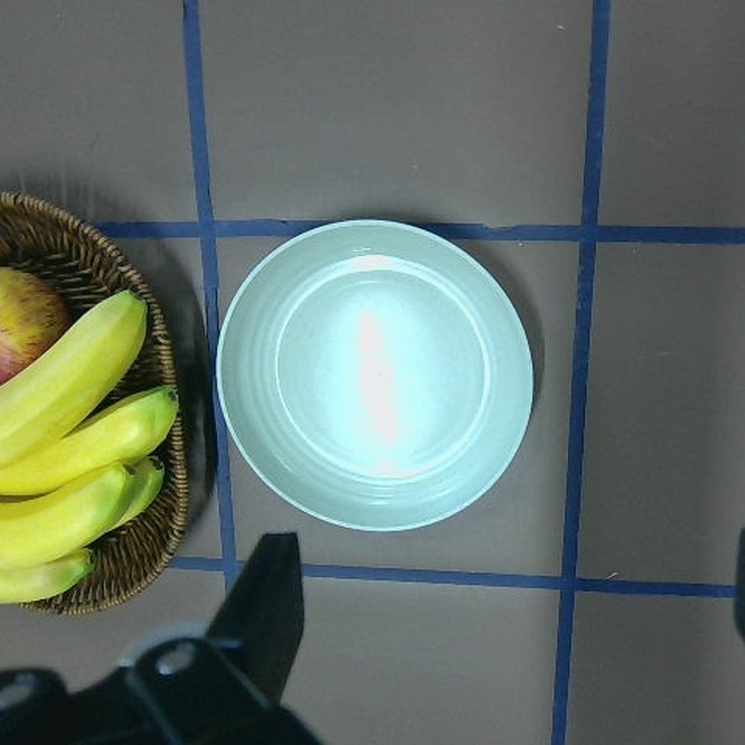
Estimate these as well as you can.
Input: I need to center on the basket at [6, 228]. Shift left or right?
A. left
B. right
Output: A
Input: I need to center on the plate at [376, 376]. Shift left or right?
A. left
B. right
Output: A
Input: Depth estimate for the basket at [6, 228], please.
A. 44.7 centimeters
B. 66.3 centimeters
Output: A
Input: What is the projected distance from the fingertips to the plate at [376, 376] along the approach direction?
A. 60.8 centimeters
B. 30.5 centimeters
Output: B
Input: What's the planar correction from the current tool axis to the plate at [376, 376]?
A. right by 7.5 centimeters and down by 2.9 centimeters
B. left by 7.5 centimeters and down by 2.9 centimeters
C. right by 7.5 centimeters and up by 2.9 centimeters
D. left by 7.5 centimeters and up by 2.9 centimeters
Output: B
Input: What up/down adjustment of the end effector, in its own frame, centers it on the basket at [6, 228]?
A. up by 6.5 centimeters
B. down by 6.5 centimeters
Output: A
